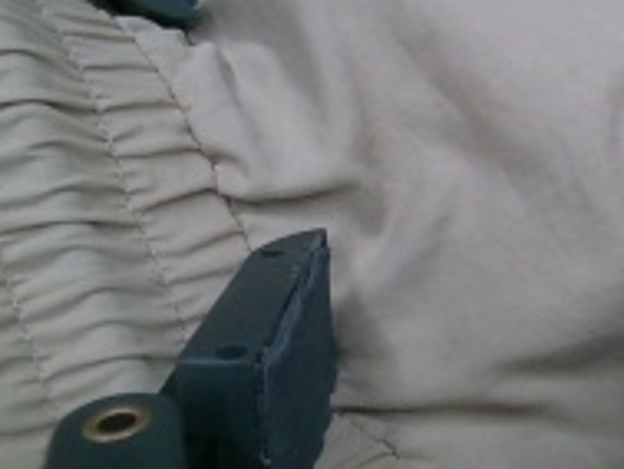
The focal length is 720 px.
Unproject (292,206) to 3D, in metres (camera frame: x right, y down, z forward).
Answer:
(-0.003, -0.006, 0.147)

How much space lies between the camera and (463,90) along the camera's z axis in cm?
14.8

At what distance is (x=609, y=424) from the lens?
0.104 m

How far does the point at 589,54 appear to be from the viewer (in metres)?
0.142

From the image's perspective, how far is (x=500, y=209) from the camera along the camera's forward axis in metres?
0.132

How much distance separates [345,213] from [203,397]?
0.252ft

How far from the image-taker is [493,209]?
0.133 meters

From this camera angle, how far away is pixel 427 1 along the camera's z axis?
0.153 metres

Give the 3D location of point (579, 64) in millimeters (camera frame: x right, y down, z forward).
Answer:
(55, -35, 141)

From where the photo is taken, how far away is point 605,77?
0.459ft

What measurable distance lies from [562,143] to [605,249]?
2.4 centimetres

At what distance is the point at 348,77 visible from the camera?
0.157 m

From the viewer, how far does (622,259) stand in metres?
0.116

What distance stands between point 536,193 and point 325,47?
6.0 centimetres

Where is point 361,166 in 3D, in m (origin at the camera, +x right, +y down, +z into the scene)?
(0.011, -0.014, 0.147)
